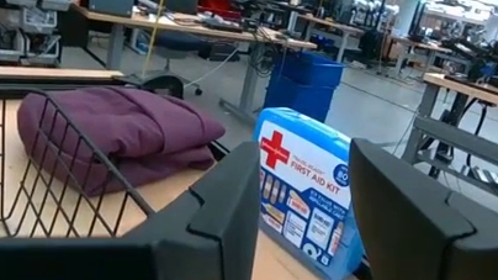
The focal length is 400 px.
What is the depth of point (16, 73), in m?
0.716
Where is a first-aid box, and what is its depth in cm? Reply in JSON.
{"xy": [298, 190], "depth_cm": 41.3}
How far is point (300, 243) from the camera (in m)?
0.411
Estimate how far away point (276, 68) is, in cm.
342.5
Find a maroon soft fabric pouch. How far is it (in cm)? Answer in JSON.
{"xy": [120, 141], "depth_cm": 44.5}
